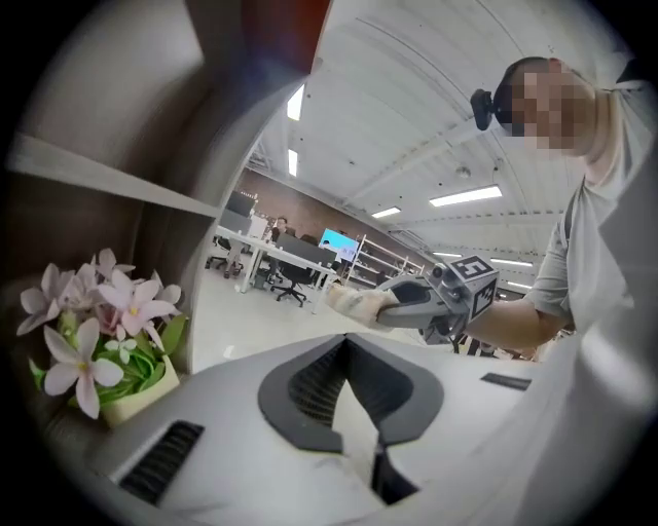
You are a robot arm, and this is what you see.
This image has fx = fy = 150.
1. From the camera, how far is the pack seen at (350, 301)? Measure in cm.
~21.4 cm
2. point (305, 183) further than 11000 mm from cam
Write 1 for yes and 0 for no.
0
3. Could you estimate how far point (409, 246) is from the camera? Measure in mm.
~5334 mm
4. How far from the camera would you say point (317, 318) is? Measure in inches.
~91.4 in
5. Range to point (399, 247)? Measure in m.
~5.127 m
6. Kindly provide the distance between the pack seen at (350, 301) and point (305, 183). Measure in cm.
~503.7 cm
